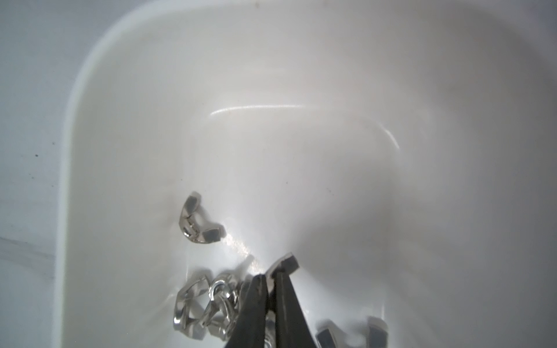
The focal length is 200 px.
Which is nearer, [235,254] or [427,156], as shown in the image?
[427,156]

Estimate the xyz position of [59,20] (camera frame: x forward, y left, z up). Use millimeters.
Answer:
(155, 171, 115)

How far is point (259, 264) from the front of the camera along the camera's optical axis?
125 mm

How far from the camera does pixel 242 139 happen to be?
0.12 m

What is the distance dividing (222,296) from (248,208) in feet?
0.18

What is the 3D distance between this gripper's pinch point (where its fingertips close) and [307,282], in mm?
34

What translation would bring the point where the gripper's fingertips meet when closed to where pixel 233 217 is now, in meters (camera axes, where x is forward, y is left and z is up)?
(0.032, 0.026, 0.024)

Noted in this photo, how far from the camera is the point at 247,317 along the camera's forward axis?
0.219ft

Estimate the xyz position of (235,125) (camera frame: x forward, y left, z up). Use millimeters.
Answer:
(126, 24, 29)

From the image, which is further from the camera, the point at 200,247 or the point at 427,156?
the point at 200,247

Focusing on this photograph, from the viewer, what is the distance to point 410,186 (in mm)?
108

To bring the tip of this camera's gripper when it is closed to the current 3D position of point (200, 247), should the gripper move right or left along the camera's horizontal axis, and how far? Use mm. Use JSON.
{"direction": "left", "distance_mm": 50}

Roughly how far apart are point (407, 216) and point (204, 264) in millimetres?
129

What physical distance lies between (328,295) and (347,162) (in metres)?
0.08

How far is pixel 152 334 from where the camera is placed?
0.394 feet

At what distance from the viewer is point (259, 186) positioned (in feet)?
0.41

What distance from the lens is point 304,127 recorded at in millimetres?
117

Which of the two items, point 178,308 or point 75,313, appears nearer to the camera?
point 75,313

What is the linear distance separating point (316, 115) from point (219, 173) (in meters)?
0.07

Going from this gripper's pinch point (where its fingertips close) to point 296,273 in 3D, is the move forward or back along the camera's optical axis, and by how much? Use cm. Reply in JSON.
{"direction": "forward", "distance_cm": 2.5}

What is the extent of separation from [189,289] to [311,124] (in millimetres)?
126

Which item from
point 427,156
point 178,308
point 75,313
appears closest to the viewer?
point 75,313

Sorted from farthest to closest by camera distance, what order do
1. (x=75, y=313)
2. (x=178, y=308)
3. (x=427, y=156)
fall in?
(x=178, y=308) > (x=427, y=156) > (x=75, y=313)

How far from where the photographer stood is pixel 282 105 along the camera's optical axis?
12.0 centimetres

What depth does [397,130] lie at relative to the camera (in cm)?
10.8

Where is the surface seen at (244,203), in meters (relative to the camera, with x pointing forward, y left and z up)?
(0.126, 0.019, -0.017)

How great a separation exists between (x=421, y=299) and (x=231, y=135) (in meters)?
0.14
